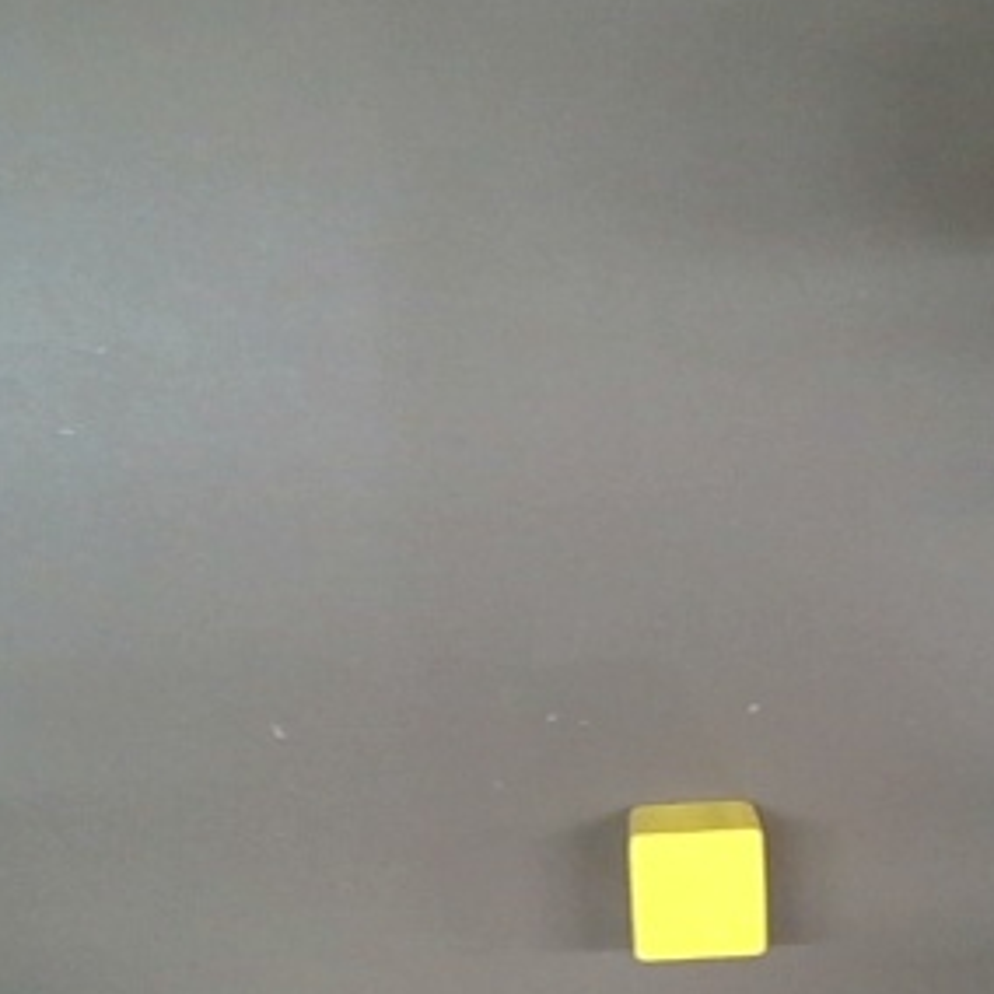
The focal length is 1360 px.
* **the block grip opening:** 0.05 meters
